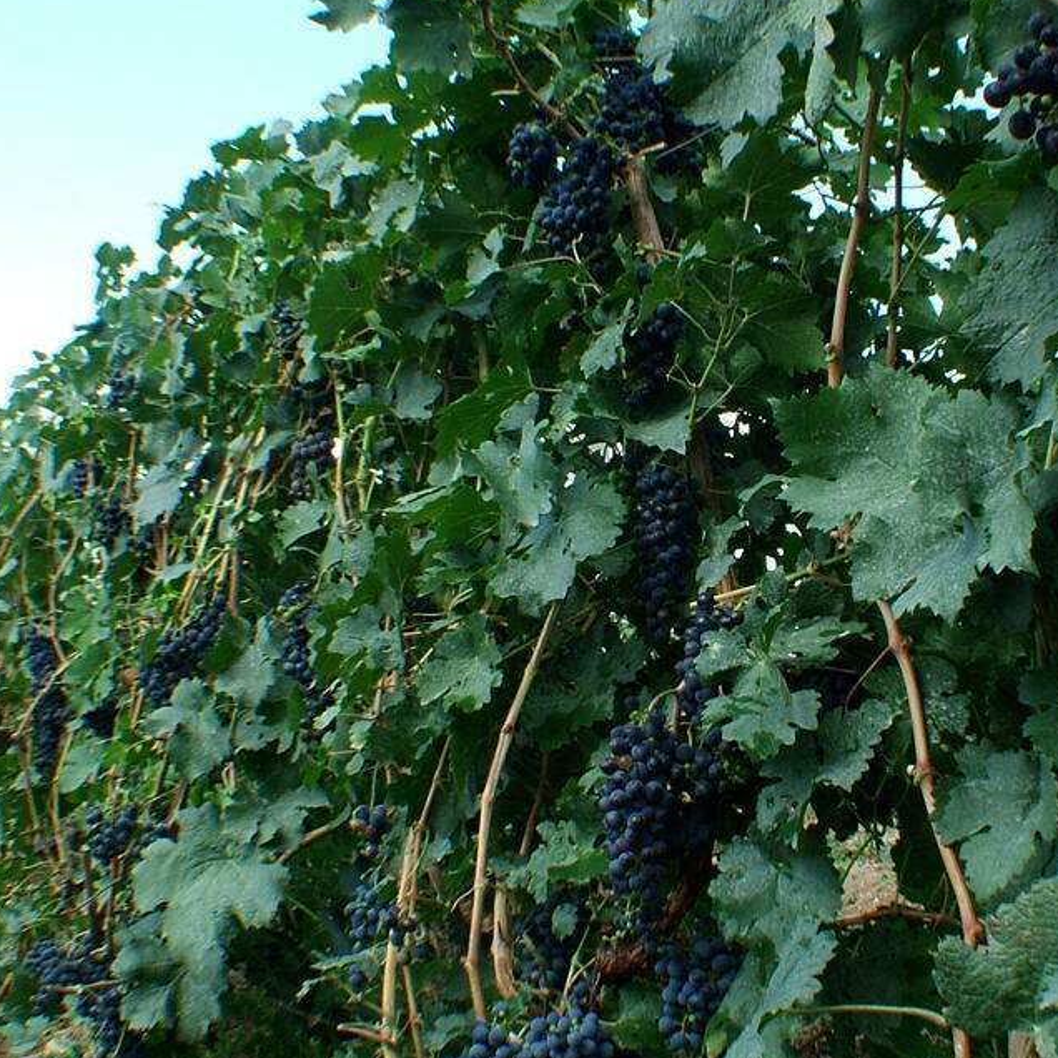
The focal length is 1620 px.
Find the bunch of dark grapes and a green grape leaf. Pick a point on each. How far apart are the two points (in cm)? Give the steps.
Bunch of dark grapes: at (659, 804), depth ≈ 117.1 cm
Green grape leaf: at (769, 964), depth ≈ 111.4 cm
Offset across the image ≈ 12.5 cm
Depth offset = 117.1 - 111.4 = 5.7 cm
Total distance = sqrt(offset across the image^2 + depth offset^2) = sqrt(12.5^2 + 5.7^2) = 13.7 cm
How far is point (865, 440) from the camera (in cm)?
108.7
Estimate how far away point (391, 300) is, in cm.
159.6
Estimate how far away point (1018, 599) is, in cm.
103.6
